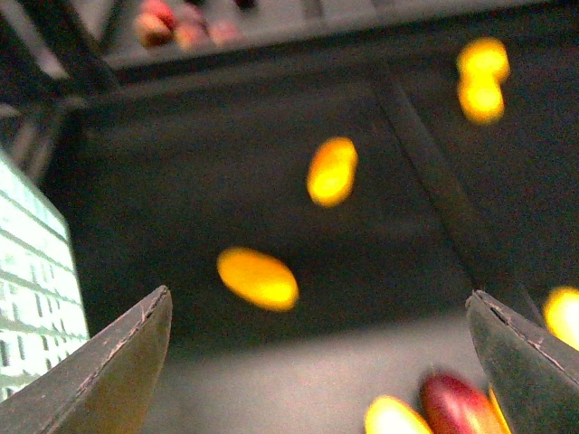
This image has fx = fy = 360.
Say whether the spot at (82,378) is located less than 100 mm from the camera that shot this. Yes.
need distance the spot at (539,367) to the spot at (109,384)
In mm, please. 88
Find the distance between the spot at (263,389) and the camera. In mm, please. 434
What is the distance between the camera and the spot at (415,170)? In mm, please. 629
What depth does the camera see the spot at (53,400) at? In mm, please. 61
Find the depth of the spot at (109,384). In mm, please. 71
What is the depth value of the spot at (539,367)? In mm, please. 75
